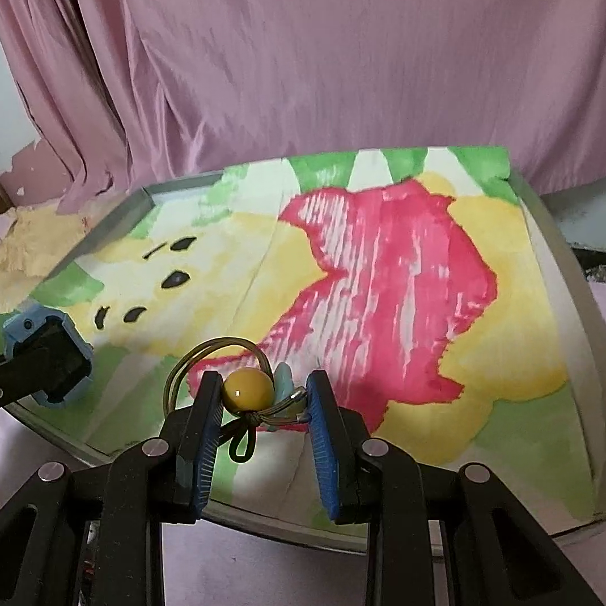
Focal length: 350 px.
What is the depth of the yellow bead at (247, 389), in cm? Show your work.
Real size ≈ 1.5 cm
Edges: (245, 367), (250, 411)
Size in the image = sqrt((250 - 245)^2 + (411 - 367)^2) = 44 px
Depth = focal length * real size / size in the image = 350 * 1.5 / 44 = 11.9 cm
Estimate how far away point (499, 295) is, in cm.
15.8
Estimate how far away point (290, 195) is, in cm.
27.0
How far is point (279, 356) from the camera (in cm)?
17.2
